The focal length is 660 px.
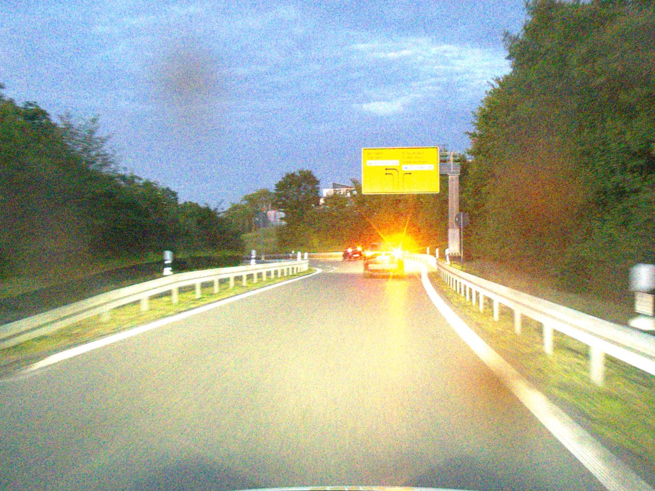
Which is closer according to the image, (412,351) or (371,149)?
(412,351)

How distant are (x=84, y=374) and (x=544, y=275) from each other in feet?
78.7

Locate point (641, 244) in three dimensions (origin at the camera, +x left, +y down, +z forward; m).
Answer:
(-8.09, -0.03, 17.05)

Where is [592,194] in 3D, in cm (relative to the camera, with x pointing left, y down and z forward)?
(-823, -152, 2051)

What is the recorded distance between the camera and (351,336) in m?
10.6

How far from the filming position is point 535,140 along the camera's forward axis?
25878 millimetres

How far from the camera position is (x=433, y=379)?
7401 millimetres

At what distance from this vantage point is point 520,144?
3599 cm

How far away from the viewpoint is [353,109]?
5224 centimetres

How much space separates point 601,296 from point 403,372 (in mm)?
15419

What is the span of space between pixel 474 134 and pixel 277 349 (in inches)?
1213

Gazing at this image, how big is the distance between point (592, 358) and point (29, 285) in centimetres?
1432

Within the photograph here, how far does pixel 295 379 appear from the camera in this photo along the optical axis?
726cm

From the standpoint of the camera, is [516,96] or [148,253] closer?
[148,253]

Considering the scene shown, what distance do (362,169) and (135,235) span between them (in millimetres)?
30719

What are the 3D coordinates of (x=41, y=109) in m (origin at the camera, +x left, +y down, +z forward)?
(25.66, -11.64, 59.25)

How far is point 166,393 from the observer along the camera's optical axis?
6.54m

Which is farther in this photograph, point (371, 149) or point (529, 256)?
point (371, 149)

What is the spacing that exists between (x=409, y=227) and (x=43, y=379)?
227 feet

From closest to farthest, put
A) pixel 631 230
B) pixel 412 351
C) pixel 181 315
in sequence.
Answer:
1. pixel 412 351
2. pixel 181 315
3. pixel 631 230

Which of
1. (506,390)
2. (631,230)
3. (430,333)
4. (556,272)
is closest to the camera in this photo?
(506,390)

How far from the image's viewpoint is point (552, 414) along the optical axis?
5.92 metres

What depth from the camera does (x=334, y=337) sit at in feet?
34.5
